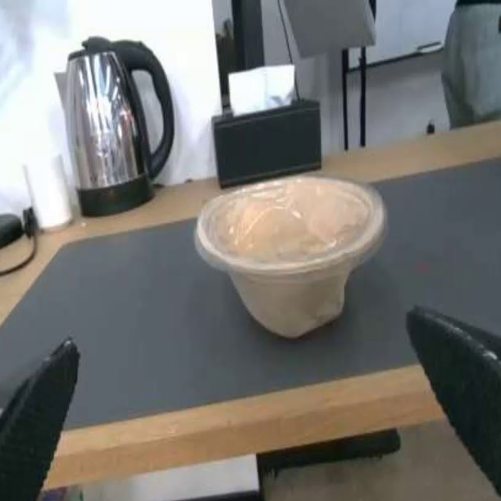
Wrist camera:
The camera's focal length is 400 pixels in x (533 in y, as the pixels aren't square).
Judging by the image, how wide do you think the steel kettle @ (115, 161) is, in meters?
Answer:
0.198 m
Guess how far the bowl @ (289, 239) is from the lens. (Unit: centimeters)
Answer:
38.6 cm
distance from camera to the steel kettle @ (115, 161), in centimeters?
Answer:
71.2 cm
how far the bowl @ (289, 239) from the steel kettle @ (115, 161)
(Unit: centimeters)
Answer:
43.0 cm
